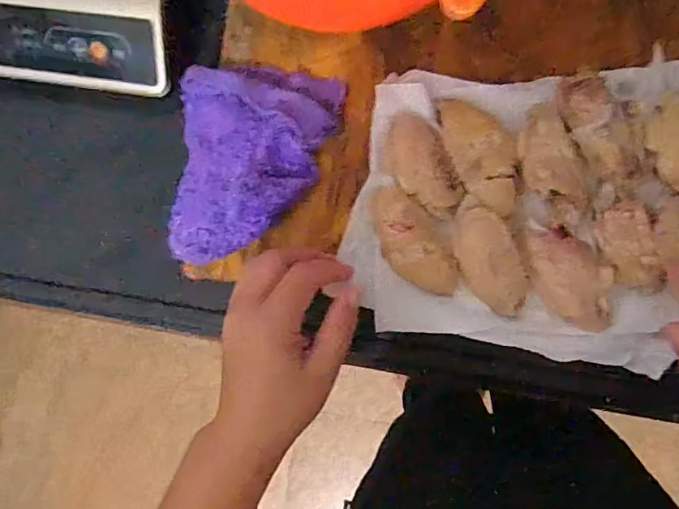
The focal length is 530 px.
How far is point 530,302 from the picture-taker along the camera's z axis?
343mm

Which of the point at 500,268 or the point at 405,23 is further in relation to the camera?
the point at 405,23

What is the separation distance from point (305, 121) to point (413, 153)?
0.080 m

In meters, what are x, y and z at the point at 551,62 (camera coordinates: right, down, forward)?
(0.145, -0.131, 0.360)

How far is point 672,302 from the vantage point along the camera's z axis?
0.323 metres

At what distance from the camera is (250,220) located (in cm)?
36.1

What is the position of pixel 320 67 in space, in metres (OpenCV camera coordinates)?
(-0.014, -0.133, 0.374)

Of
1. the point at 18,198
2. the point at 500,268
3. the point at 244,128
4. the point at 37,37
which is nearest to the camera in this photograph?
the point at 500,268

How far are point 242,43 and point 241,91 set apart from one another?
0.044 meters

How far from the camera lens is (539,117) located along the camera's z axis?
13.26 inches

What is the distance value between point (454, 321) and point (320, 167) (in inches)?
5.49

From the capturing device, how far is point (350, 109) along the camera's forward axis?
37.2 centimetres

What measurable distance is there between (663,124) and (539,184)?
0.083 metres

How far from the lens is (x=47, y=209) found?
608 mm

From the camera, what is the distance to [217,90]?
37.6cm

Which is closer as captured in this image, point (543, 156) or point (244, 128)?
point (543, 156)

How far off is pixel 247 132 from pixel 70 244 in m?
0.351

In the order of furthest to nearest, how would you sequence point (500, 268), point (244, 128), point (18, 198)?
point (18, 198)
point (244, 128)
point (500, 268)

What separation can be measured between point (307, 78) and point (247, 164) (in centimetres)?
7.4

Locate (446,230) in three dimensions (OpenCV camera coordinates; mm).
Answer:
(70, -16, 345)

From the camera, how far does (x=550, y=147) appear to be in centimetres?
33.2

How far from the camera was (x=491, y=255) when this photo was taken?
12.91 inches
